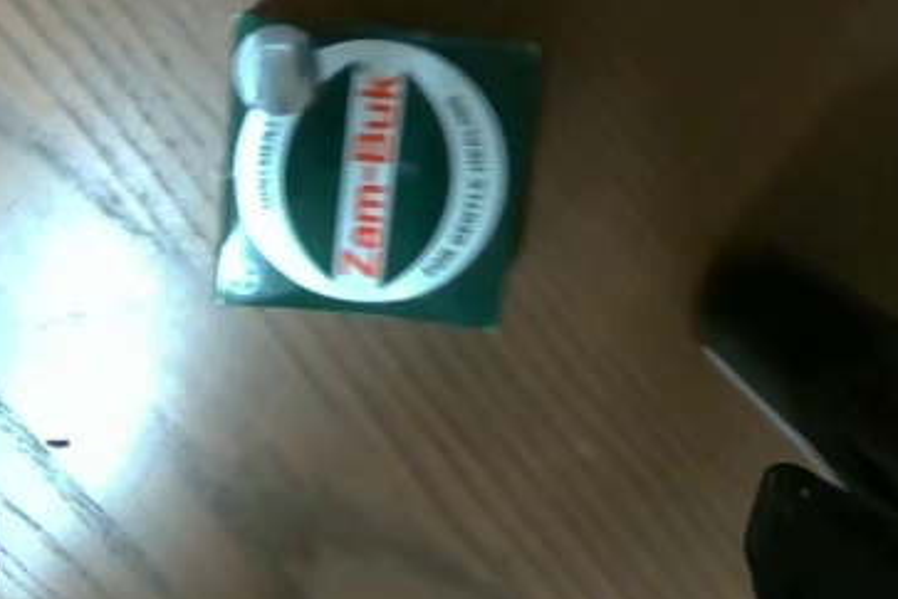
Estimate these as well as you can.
Could you work out the full three-part move from my fingertips to the green ointment box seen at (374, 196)? Write numbers in words.
Answer: right: one centimetre; up: zero centimetres; forward: eight centimetres
